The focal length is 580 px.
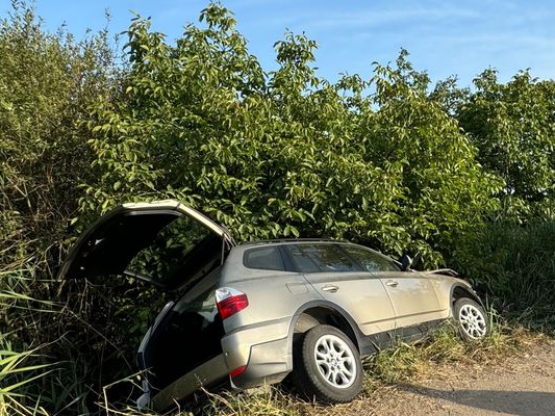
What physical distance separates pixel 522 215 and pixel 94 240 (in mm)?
7836

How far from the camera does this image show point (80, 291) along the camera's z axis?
7.11 meters

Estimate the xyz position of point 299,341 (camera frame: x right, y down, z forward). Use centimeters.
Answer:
(20, 110, 485)

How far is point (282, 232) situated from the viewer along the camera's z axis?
7.25 m

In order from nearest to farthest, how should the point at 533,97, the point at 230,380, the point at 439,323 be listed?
the point at 230,380 < the point at 439,323 < the point at 533,97

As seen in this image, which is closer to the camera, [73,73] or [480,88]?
[73,73]

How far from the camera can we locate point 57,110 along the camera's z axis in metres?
7.31

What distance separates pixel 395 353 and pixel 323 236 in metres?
2.21

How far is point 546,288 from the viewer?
7960 mm

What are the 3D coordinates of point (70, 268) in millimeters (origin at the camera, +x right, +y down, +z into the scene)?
(-1918, 586, 6042)

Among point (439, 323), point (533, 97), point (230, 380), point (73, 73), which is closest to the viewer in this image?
point (230, 380)

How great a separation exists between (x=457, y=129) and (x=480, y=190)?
106cm

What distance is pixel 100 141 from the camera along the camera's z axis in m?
6.88

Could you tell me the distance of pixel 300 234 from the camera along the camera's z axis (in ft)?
24.5

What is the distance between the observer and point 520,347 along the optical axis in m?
6.29

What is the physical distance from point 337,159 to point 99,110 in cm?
278

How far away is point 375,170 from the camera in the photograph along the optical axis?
7.32 metres

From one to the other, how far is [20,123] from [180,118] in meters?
1.65

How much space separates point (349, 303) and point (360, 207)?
7.55ft

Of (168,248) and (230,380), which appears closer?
(230,380)

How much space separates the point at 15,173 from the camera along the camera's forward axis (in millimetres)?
6892

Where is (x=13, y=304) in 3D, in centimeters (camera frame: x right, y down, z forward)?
(-243, 91, 606)

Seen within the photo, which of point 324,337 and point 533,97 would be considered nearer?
point 324,337
